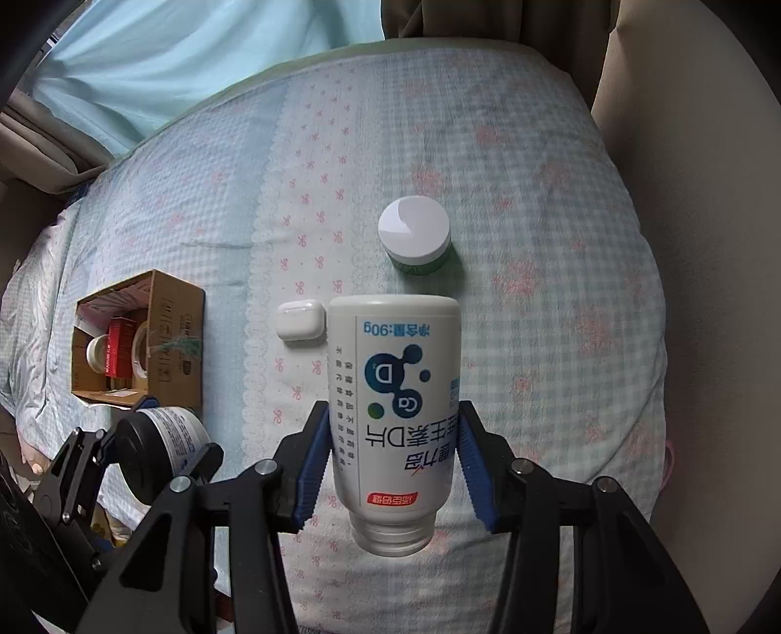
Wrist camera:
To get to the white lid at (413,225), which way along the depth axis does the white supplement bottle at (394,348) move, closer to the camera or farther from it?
Farther.
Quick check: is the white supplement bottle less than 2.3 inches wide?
Yes.
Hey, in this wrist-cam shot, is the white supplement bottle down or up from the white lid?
Down.
